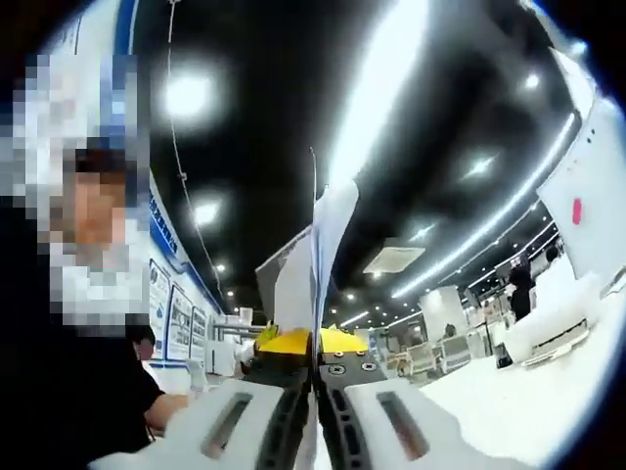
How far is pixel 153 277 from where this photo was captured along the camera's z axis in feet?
6.274

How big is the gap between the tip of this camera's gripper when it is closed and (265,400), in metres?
0.084

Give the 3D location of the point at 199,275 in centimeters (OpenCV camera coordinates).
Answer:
(-240.6, 78.5, 379.7)

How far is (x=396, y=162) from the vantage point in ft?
7.408

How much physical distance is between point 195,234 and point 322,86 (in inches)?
110.77

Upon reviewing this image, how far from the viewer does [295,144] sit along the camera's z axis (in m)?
2.008

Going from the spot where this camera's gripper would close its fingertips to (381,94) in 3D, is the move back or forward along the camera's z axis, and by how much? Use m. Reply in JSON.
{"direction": "forward", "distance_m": 1.123}

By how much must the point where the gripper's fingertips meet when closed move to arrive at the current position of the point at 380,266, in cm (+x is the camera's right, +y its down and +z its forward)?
(124.6, 47.8, 355.3)

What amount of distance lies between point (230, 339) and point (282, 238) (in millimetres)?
3363

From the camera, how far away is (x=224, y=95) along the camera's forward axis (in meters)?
1.461

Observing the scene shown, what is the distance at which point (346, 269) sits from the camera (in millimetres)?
4145

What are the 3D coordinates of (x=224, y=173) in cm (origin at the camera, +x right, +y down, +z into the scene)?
(-106.1, -76.7, 220.4)

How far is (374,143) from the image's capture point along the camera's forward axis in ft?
6.795

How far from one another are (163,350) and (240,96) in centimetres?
304.6

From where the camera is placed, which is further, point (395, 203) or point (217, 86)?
point (395, 203)

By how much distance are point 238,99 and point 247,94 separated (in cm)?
10.7

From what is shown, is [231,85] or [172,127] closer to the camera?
[231,85]

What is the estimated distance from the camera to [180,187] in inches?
87.37

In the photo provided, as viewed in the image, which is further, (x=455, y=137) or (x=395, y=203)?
(x=395, y=203)

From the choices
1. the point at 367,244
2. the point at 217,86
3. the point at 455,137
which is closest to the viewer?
the point at 217,86

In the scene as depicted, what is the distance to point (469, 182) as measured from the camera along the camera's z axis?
2439 mm

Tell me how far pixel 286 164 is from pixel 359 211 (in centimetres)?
128.2

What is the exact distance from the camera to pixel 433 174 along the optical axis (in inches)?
94.10

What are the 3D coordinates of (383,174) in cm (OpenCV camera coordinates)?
(88.7, -80.2, 241.0)

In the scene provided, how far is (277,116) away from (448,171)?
2.342 meters

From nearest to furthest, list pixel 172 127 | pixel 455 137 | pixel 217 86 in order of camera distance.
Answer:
pixel 217 86
pixel 172 127
pixel 455 137

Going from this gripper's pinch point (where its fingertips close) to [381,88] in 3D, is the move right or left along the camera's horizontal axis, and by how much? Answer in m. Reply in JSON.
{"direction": "right", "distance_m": 0.513}
